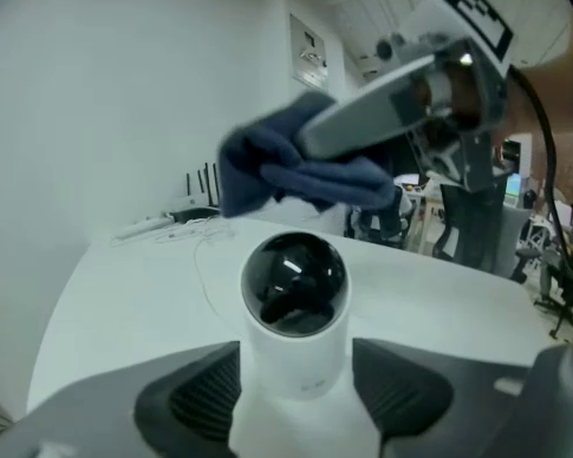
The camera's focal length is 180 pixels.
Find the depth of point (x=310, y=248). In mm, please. About 93 mm
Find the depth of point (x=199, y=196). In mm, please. About 698 mm
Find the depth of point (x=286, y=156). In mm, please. About 116 mm
